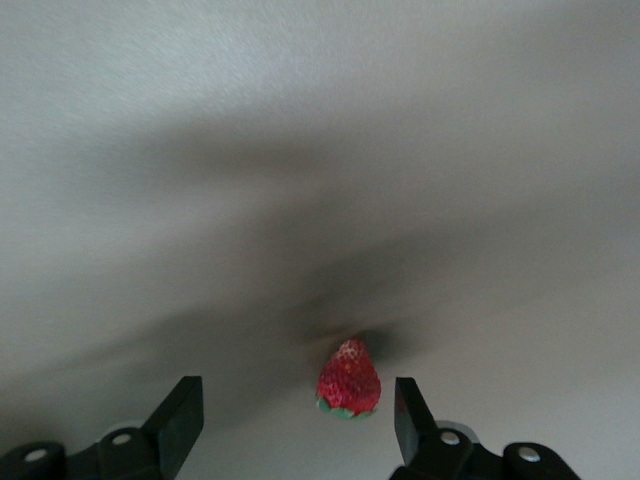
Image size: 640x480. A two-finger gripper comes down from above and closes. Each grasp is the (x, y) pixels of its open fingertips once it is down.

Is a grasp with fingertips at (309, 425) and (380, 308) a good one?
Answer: Yes

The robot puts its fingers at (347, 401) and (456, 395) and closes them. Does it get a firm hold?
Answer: No

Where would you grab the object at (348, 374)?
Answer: [[291, 392], [387, 347]]

